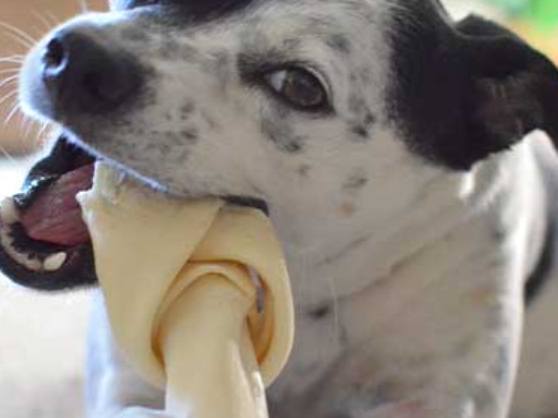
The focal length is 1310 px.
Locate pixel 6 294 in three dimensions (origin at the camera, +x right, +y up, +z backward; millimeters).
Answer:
(-450, -142, -2142)

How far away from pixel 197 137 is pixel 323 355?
0.29 metres

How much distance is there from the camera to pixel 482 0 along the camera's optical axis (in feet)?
15.9

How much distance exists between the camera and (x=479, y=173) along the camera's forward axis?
4.35ft

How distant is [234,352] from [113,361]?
30 cm

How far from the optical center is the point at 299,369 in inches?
50.0

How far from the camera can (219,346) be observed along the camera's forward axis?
95 centimetres

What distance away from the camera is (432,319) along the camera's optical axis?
1283 mm

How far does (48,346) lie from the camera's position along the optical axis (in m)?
1.87

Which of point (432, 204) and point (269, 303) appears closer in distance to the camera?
point (269, 303)

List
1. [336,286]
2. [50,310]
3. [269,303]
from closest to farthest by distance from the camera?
[269,303], [336,286], [50,310]

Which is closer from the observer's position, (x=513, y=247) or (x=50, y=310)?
(x=513, y=247)

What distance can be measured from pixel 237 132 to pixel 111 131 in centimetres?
11

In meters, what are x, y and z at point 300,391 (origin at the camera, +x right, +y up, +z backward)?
(0.02, -0.18, -1.28)

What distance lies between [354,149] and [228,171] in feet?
0.45

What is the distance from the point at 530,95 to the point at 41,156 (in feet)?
1.53

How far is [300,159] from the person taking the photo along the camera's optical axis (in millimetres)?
1140

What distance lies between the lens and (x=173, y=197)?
41.5 inches

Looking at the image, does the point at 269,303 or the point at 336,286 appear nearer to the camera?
the point at 269,303

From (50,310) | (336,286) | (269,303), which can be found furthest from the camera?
(50,310)

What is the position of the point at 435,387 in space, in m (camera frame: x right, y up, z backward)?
(0.15, -0.17, -1.25)

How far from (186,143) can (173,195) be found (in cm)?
5

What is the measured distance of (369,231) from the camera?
1233 mm
